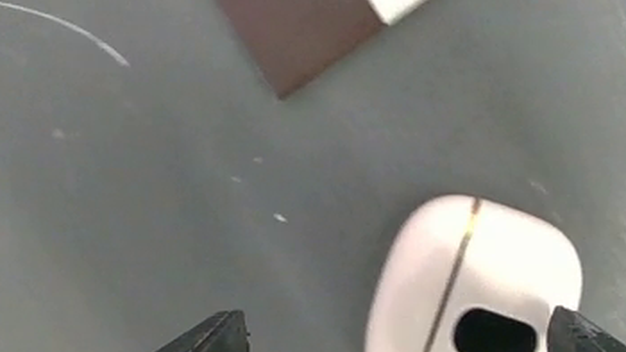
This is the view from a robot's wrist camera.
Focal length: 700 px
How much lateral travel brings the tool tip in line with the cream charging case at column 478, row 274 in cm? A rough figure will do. Right 2 cm.
